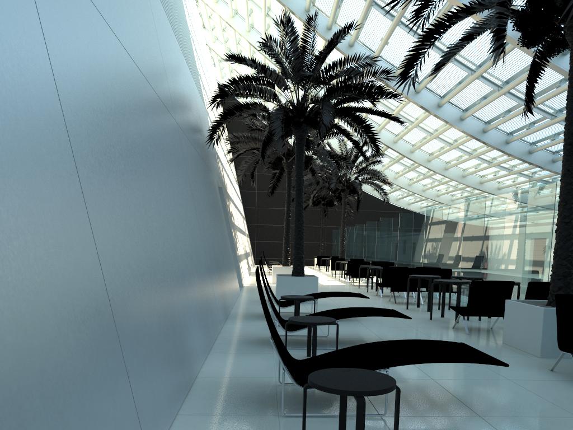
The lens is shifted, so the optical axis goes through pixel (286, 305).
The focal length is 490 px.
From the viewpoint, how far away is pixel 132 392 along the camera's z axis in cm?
290

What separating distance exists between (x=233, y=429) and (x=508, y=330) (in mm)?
5029

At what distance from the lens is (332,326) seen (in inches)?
332

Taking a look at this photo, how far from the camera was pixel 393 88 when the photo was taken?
17.5 meters

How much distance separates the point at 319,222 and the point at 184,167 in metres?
29.8

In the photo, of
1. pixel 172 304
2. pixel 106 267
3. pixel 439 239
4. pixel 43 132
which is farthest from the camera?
pixel 439 239

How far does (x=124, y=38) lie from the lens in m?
4.81

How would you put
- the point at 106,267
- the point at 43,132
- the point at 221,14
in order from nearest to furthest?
1. the point at 43,132
2. the point at 106,267
3. the point at 221,14

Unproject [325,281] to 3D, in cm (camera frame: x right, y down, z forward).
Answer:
(157, -96, 1963)

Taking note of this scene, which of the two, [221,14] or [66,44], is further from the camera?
[221,14]

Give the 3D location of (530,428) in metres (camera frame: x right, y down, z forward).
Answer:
(1.87, 0.94, 3.74)

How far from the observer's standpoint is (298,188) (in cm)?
1200

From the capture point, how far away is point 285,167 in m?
17.6

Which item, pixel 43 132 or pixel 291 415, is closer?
pixel 43 132

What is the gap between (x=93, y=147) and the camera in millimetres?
3098

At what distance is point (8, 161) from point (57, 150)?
1.90 ft

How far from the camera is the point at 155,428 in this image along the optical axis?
126 inches

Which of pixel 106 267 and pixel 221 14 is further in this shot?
pixel 221 14

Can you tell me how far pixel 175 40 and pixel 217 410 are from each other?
906 cm

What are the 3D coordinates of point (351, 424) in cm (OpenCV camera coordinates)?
(49, 90, 373)

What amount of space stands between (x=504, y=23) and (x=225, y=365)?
4776 mm

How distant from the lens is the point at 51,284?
6.95ft

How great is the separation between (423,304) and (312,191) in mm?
22711
